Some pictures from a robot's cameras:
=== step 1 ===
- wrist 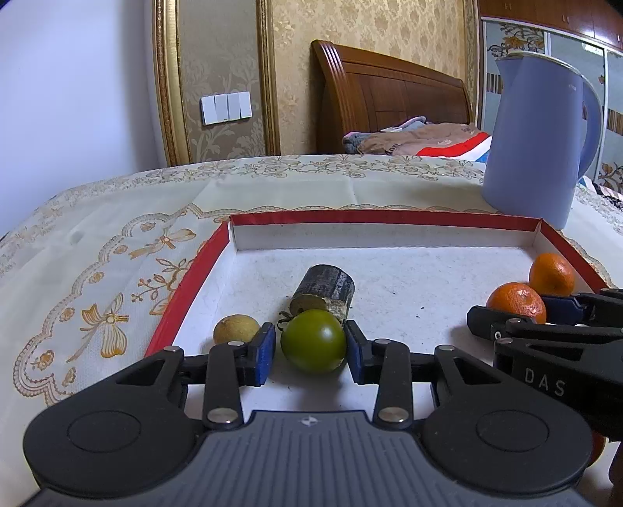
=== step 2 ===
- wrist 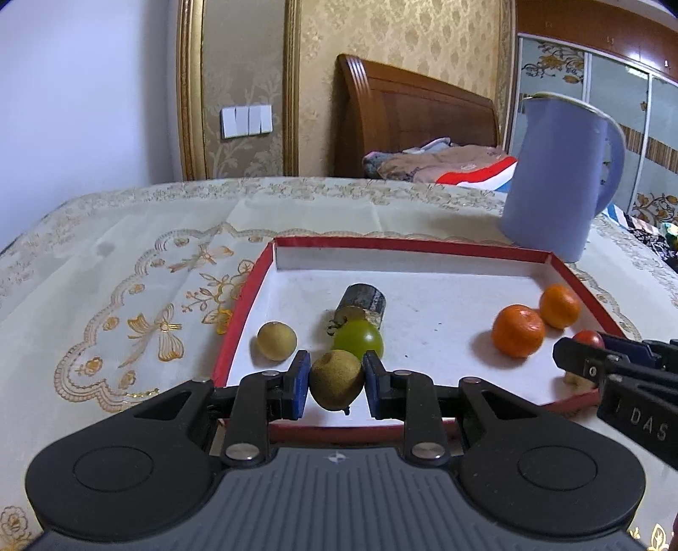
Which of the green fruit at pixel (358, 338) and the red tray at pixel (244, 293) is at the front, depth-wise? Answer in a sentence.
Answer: Of the green fruit at pixel (358, 338) and the red tray at pixel (244, 293), the camera is closer to the green fruit.
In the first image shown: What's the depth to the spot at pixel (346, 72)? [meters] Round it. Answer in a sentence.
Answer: Looking through the camera, the spot at pixel (346, 72) is about 1.03 metres away.
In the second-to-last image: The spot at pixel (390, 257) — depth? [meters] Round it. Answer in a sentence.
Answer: The spot at pixel (390, 257) lies at roughly 0.24 metres from the camera.
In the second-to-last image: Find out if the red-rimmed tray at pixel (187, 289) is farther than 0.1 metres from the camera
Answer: yes
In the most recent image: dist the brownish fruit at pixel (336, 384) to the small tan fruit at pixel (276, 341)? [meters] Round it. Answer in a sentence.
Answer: The brownish fruit at pixel (336, 384) and the small tan fruit at pixel (276, 341) sit about 0.09 metres from each other.
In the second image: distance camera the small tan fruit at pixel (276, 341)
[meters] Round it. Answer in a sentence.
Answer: The estimated depth of the small tan fruit at pixel (276, 341) from the camera is 0.21 metres.
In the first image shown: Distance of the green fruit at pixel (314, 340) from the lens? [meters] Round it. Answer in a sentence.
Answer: From the lens, the green fruit at pixel (314, 340) is about 0.13 metres away.
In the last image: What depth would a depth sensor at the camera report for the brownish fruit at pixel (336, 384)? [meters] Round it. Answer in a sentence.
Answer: The range from the camera to the brownish fruit at pixel (336, 384) is 0.13 metres.
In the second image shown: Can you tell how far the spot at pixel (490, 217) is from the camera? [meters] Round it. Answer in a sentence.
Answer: The z-distance from the camera to the spot at pixel (490, 217) is 0.48 metres.
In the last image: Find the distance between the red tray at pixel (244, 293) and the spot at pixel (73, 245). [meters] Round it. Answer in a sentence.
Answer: The Euclidean distance from the red tray at pixel (244, 293) to the spot at pixel (73, 245) measures 0.35 metres.
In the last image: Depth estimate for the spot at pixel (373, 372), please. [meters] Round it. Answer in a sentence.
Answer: The spot at pixel (373, 372) has a depth from the camera of 0.12 metres.
